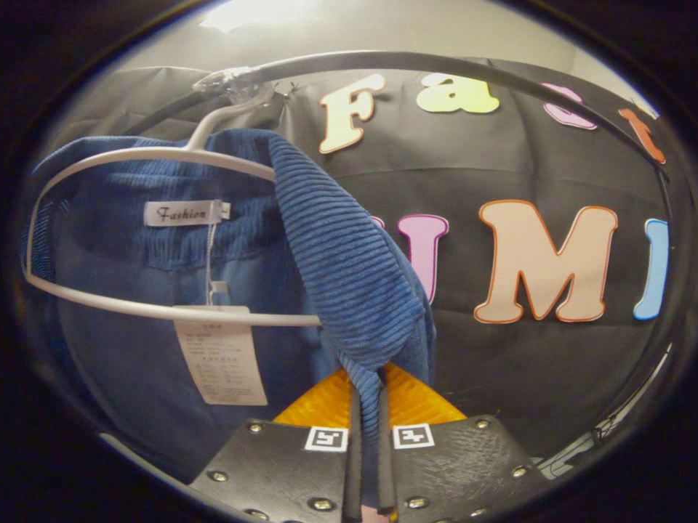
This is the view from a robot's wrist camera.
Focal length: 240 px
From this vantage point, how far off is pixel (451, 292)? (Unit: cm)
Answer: 48.3 cm.
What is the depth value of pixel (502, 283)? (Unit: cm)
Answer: 41.2 cm.
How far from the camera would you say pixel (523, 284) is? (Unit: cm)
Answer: 38.6 cm.
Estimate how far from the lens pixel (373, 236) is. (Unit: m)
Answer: 0.114 m.
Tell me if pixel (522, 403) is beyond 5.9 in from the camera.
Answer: Yes.
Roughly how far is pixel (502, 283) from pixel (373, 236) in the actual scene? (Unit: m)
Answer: 0.435 m.
